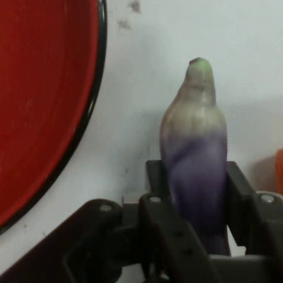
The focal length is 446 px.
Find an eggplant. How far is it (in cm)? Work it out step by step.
Location: (196, 157)
Opposite edges: (160, 157), (227, 156)
Span in pixels = √((227 − 160)² + (157 − 156)²) = 67 px
True span ≈ 2.4 cm
Distance from the camera = focal length × true span / span in pixels = 446 × 2.4 / 67 = 16.0 cm
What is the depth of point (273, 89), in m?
0.240
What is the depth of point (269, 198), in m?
0.139
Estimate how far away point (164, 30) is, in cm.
24.5
